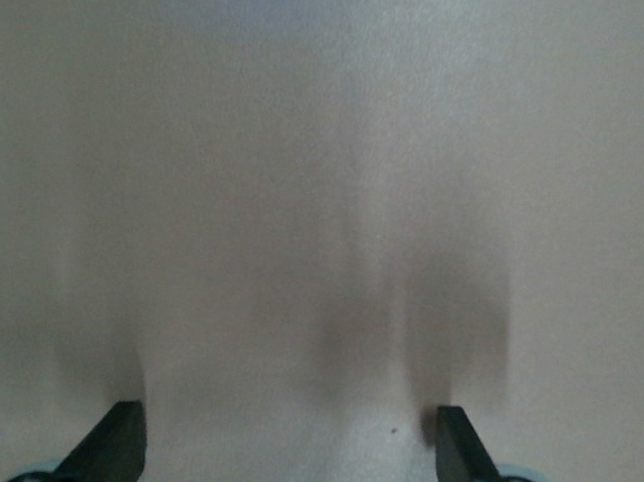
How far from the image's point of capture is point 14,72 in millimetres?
143

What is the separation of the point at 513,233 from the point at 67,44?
0.463 ft

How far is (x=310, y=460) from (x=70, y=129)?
0.120 metres

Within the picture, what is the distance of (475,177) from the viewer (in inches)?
5.75

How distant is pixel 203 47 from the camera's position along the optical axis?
143mm

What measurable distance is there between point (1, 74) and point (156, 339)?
0.089 metres

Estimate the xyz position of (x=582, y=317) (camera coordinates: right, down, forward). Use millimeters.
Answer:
(78, 23, 148)

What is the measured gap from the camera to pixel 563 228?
0.482 ft

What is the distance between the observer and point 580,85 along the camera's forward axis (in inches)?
5.71

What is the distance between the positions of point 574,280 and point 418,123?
6.6cm

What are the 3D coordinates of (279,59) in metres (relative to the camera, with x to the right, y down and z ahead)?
(-0.012, -0.053, 0.144)

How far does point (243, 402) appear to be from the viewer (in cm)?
14.8

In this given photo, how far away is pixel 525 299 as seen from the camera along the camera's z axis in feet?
0.484

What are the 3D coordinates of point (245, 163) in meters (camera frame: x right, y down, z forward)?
(-0.022, -0.023, 0.145)

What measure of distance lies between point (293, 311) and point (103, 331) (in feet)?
0.183

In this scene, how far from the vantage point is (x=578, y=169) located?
146 mm

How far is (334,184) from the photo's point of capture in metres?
0.146

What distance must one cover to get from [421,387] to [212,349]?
0.063 m
